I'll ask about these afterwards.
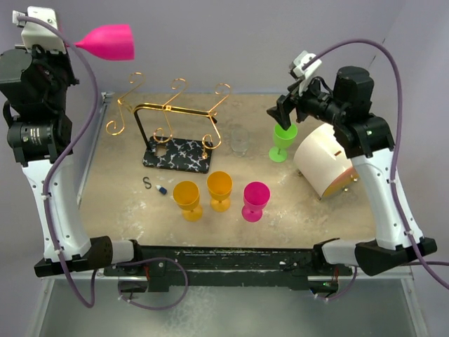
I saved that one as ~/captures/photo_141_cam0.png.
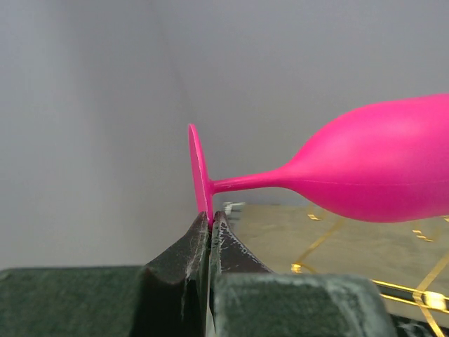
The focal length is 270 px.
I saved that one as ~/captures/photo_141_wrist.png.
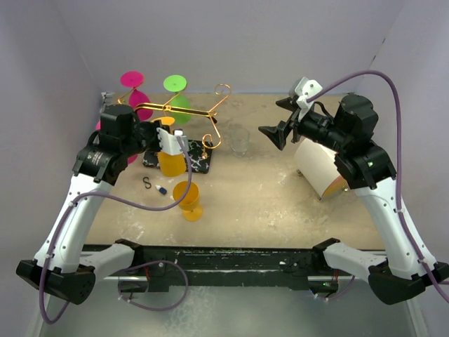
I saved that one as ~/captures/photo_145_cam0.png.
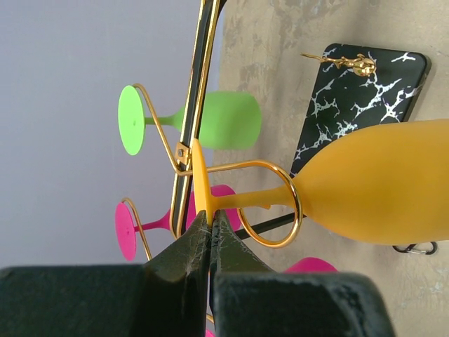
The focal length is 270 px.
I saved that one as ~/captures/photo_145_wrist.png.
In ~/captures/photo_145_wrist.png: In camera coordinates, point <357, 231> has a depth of 6.1 inches.
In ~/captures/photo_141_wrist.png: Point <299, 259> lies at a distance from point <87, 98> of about 23.0 inches.
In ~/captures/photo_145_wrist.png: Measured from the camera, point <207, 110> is 13.3 inches away.
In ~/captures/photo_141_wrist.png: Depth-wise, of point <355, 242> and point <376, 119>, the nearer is point <376, 119>.
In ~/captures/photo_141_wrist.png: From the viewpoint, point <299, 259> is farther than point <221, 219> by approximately 21.9 inches.
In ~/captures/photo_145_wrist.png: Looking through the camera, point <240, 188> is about 24.8 inches away.
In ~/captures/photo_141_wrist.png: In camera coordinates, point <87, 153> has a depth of 13.9 inches.
